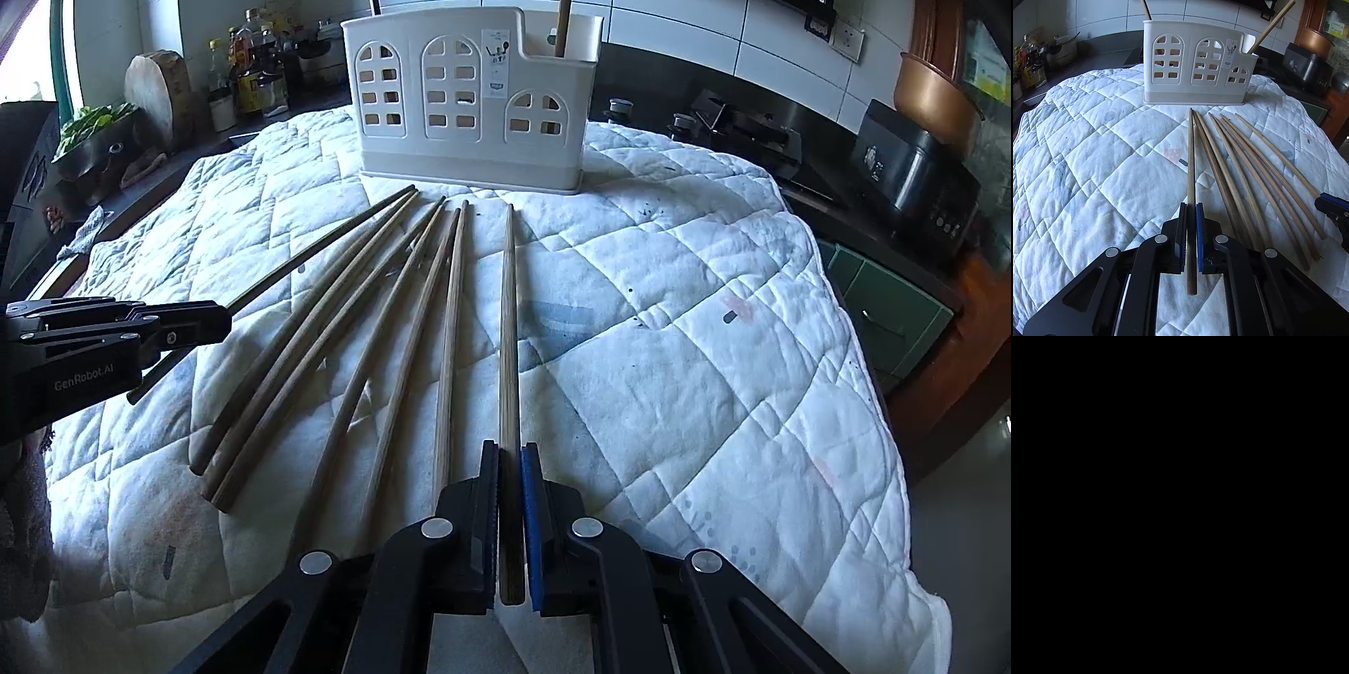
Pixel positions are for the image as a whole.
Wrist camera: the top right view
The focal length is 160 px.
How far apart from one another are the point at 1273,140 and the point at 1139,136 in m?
0.20

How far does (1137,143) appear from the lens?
0.621 ft

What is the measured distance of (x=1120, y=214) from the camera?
0.436ft

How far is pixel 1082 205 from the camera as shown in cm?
13.3

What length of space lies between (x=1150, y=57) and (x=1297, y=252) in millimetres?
305

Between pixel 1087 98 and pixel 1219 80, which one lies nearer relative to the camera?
pixel 1219 80

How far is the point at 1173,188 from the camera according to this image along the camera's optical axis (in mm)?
155

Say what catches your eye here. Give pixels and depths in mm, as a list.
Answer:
- white utensil holder (1197, 64): 203 mm
- white quilted cloth (1086, 154): 172 mm

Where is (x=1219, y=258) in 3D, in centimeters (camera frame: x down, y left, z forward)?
(4.4, -1.8, 6.6)

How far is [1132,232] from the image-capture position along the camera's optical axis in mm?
124

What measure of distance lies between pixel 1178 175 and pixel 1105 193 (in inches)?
3.01

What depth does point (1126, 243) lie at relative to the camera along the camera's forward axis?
0.12 metres

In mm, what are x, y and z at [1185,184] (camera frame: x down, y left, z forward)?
(16, -4, 159)

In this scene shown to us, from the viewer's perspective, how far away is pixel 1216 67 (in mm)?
209

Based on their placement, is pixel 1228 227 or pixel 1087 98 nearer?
pixel 1228 227

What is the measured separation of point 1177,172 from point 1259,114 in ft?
0.69

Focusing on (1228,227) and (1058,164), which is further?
(1058,164)

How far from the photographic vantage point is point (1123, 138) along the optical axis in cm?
19.3
